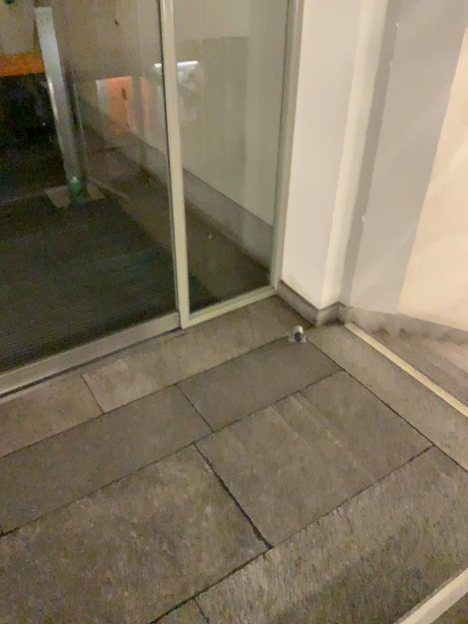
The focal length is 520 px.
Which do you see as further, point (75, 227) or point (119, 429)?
point (75, 227)

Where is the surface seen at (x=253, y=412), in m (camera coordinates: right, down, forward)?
(0.09, 0.48, 2.34)

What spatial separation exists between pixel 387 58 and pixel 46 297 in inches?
86.3

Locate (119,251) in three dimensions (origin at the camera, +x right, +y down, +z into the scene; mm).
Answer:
(-764, -365, 3488)

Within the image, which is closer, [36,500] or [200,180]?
[36,500]

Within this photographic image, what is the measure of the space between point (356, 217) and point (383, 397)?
2.99 feet

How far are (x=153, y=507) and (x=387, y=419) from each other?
1.08 metres

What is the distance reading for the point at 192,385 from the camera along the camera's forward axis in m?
2.47

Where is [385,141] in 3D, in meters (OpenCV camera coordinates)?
(0.71, -0.76, 2.42)

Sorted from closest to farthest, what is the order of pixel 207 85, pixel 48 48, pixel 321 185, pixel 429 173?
pixel 321 185 → pixel 429 173 → pixel 207 85 → pixel 48 48

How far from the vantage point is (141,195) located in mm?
4246

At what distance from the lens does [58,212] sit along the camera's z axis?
398 cm

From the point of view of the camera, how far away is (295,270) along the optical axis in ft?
9.44

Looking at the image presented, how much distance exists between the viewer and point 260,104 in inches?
116

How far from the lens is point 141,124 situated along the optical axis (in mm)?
4500

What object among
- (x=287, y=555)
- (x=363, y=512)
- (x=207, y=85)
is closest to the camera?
(x=287, y=555)

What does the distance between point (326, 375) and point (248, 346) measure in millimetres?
432

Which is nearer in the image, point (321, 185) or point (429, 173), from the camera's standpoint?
point (321, 185)

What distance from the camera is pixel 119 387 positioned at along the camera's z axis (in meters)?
2.45

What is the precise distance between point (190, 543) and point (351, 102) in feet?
6.26

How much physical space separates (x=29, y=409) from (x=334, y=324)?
5.29 feet

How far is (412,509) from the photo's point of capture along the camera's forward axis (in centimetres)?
195

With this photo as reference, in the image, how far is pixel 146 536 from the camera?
6.10ft
